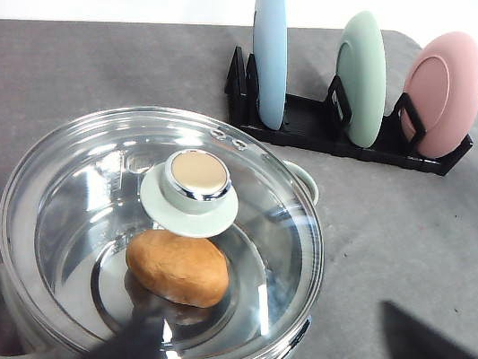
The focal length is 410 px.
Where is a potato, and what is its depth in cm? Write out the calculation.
Position in the image: (184, 269)
Endpoints: (126, 257), (227, 278)
Apparent span = √((227 − 126)² + (278 − 257)²) = 103 px
True span ≈ 8.9 cm
Depth = focal length × true span / apparent span = 410 × 8.9 / 103 = 35.4 cm
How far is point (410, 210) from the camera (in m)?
0.660
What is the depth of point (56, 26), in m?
0.647
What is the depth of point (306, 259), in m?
0.357
